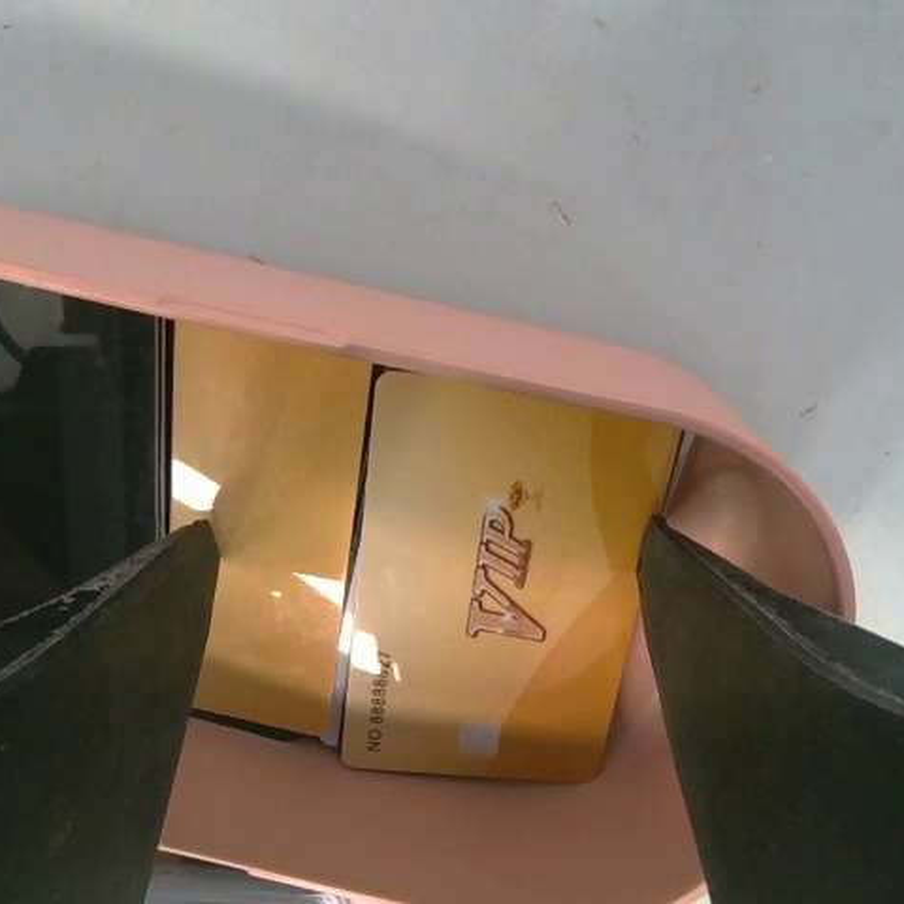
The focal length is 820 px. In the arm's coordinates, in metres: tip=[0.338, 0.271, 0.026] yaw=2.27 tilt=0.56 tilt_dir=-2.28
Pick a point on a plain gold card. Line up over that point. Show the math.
Plain gold card: pixel (258, 509)
Where the gripper would land: (423, 544)
Gap right in the image ≈ -0.029 m
Gap up in the image ≈ 0.007 m
Image right, in the arm's axes = (cos(yaw), sin(yaw)) = (cos(2.27), sin(2.27)) = (-0.644, 0.765)
Image up, in the arm's axes = (-sin(yaw), cos(yaw)) = (-0.765, -0.644)
Move = gap right × image right + gap up × image up = -0.029 × (-0.644, 0.765) + 0.007 × (-0.765, -0.644) = (0.013, -0.027) m
New position = tip + move = (0.338, 0.271) + (0.013, -0.027) = (0.351, 0.244) m
Distance to move = √(0.013² + (-0.027)²) = 0.030 m
Lined up before the move (within 0.02 m)? 0.030 ≥ 0.02, so no
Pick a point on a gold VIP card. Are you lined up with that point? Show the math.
Gold VIP card: pixel (513, 641)
Where the gripper would land: (423, 544)
Gap right in the image ≈ 0.017 m
Gap up in the image ≈ -0.018 m
Image right, in the arm's axes = (cos(yaw), sin(yaw)) = (cos(2.27), sin(2.27)) = (-0.644, 0.765)
Image up, in the arm's axes = (-sin(yaw), cos(yaw)) = (-0.765, -0.644)
Move = gap right × image right + gap up × image up = 0.017 × (-0.644, 0.765) + (-0.018) × (-0.765, -0.644) = (0.003, 0.025) m
New position = tip + move = (0.338, 0.271) + (0.003, 0.025) = (0.341, 0.296) m
Distance to move = √(0.003² + 0.025²) = 0.025 m
Lined up (within 0.02 m)? 0.025 ≥ 0.02, so no
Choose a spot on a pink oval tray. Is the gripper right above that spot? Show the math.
Pink oval tray: pixel (287, 302)
Where the gripper would land: (423, 544)
Gap right in the image ≈ -0.019 m
Gap up in the image ≈ 0.046 m
Image right, in the arm's axes = (cos(yaw), sin(yaw)) = (cos(2.27), sin(2.27)) = (-0.644, 0.765)
Image up, in the arm's axes = (-sin(yaw), cos(yaw)) = (-0.765, -0.644)
Move = gap right × image right + gap up × image up = -0.019 × (-0.644, 0.765) + 0.046 × (-0.765, -0.644) = (-0.023, -0.044) m
New position = tip + move = (0.338, 0.271) + (-0.023, -0.044) = (0.315, 0.227) m
Distance to move = √((-0.023)² + (-0.044)²) = 0.050 m
Lined up (within 0.02 m)? 0.050 ≥ 0.02, so no
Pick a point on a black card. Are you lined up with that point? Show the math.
Black card: pixel (23, 452)
Where the gripper would land: (423, 544)
Gap right in the image ≈ -0.072 m
Gap up in the image ≈ 0.017 m
Image right, in the arm's axes = (cos(yaw), sin(yaw)) = (cos(2.27), sin(2.27)) = (-0.644, 0.765)
Image up, in the arm's axes = (-sin(yaw), cos(yaw)) = (-0.765, -0.644)
Move = gap right × image right + gap up × image up = -0.072 × (-0.644, 0.765) + 0.017 × (-0.765, -0.644) = (0.033, -0.066) m
New position = tip + move = (0.338, 0.271) + (0.033, -0.066) = (0.371, 0.205) m
Distance to move = √(0.033² + (-0.066)²) = 0.074 m
Lined up (within 0.02 m)? 0.074 ≥ 0.02, so no
